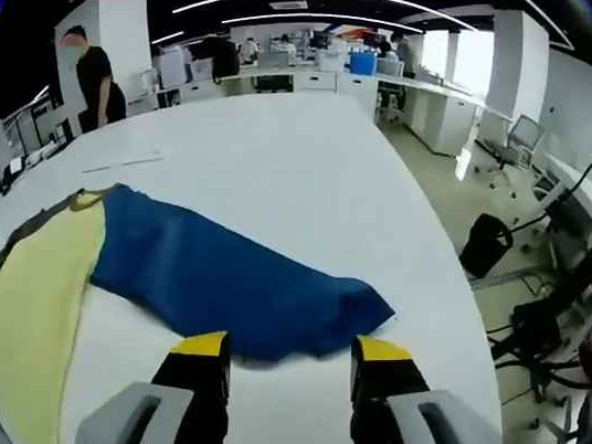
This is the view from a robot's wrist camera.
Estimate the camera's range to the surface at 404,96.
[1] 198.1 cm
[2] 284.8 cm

[2]

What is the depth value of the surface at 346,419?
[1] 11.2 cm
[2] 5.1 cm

[1]

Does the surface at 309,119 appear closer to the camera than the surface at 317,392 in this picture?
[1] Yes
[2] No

[2]

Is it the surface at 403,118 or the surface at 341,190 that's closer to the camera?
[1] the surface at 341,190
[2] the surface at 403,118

[1]

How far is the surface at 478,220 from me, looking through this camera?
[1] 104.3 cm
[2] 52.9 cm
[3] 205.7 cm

[1]

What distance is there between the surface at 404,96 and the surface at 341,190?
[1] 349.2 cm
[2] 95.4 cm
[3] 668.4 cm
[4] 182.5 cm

[1]

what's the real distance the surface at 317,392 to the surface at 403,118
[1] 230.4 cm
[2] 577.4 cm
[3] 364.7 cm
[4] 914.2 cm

[3]

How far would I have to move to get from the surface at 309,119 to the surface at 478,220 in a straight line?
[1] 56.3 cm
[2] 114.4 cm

[2]

